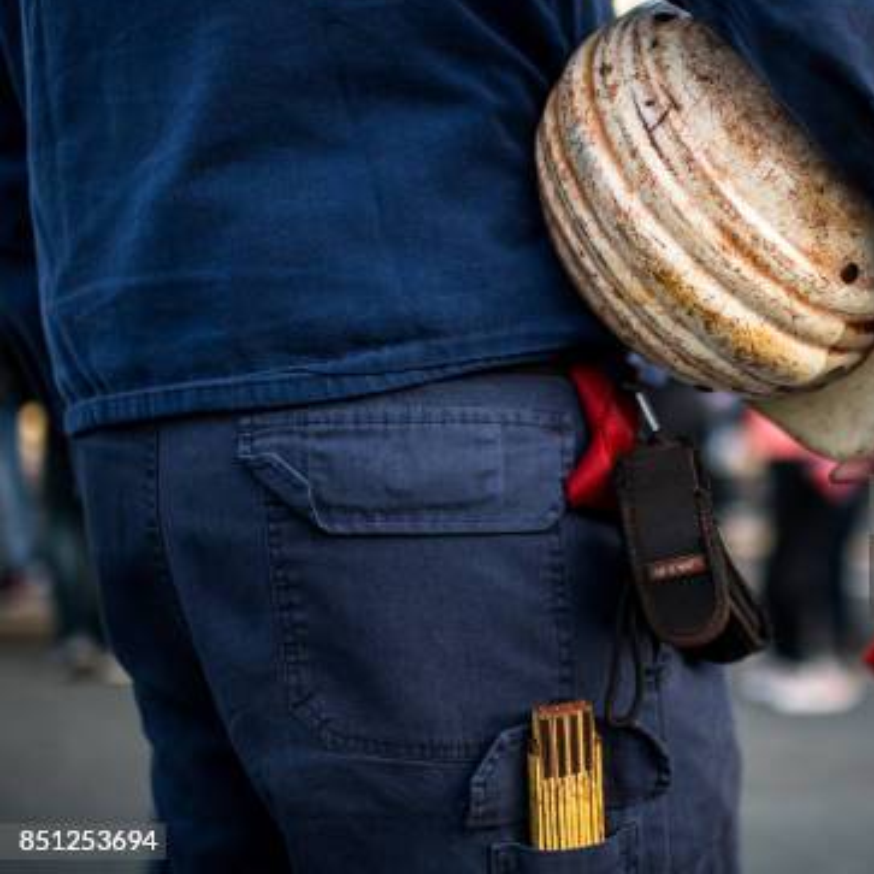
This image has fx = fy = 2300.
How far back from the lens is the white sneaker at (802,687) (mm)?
Maybe 3853 millimeters.

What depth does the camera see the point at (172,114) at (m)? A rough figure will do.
It's roughly 1.28 meters from the lens.

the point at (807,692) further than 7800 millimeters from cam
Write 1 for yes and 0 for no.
0

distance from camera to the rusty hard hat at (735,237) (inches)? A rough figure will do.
Around 49 inches.

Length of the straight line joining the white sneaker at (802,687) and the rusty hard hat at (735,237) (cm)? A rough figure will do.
roughly 269 centimeters

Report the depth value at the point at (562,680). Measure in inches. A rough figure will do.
The point at (562,680) sits about 50 inches away.

